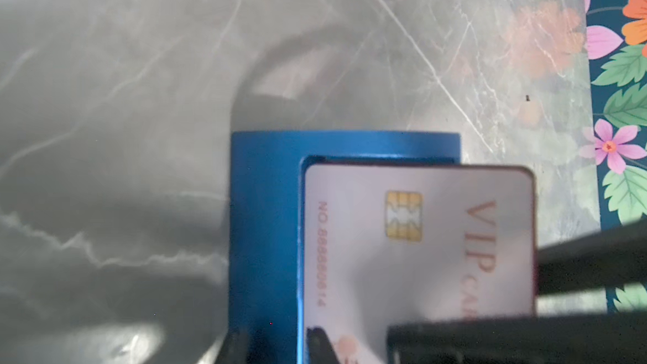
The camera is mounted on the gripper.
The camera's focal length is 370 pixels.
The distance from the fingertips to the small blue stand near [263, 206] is 3.5 cm.
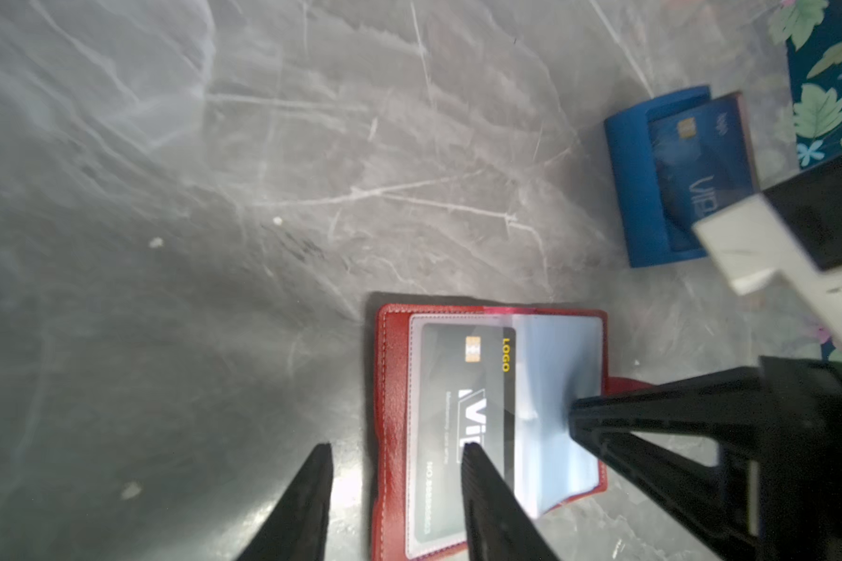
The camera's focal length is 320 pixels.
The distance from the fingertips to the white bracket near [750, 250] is 14.2 cm.
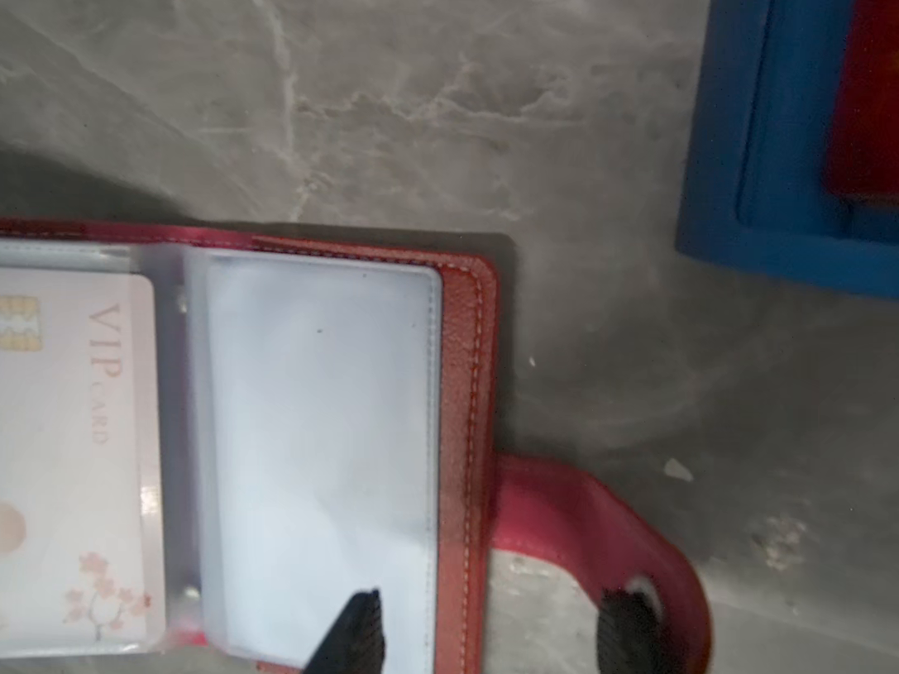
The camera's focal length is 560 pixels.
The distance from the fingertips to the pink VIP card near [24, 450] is 10.5 cm.
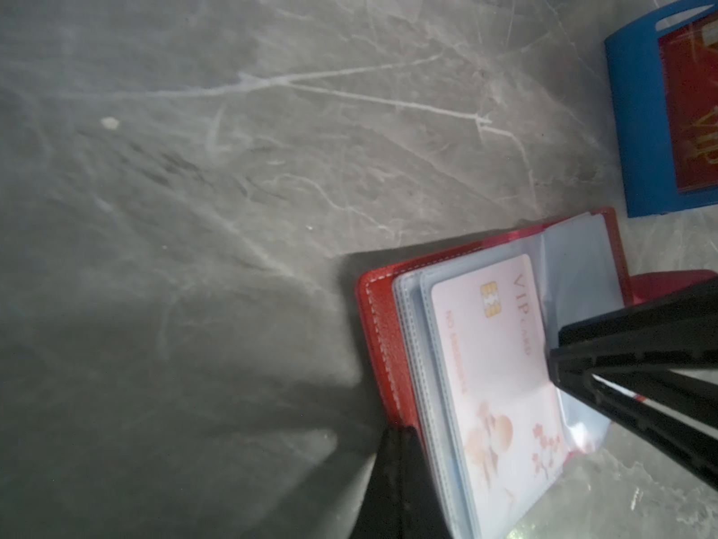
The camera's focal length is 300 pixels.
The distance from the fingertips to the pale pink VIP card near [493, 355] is 4.5 cm.
